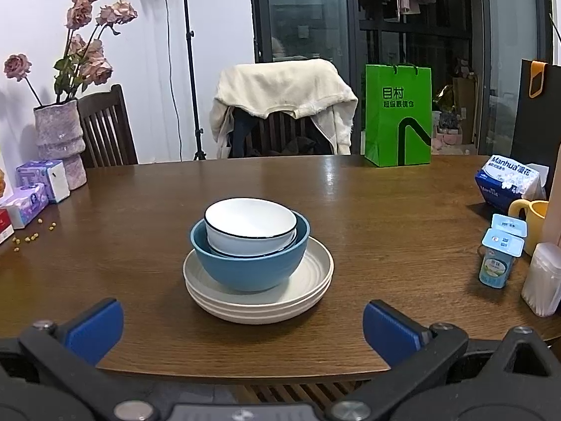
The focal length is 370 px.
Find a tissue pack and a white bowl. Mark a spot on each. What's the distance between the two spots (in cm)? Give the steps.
Tissue pack: at (504, 180), depth ≈ 60.5 cm
White bowl: at (244, 228), depth ≈ 44.1 cm
Gap across the image ≈ 52.6 cm
Depth gap = 60.5 − 44.1 = 16.4 cm
Distance = √(gap across the image² + depth gap²) = √(52.6² + 16.4²) = 55.1 cm
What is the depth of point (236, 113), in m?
1.708
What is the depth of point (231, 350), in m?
0.410
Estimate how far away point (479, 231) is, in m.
0.601
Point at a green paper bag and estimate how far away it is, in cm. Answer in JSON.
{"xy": [396, 93], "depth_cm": 88.4}
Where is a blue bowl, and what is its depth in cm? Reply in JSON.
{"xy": [247, 274], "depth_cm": 42.6}
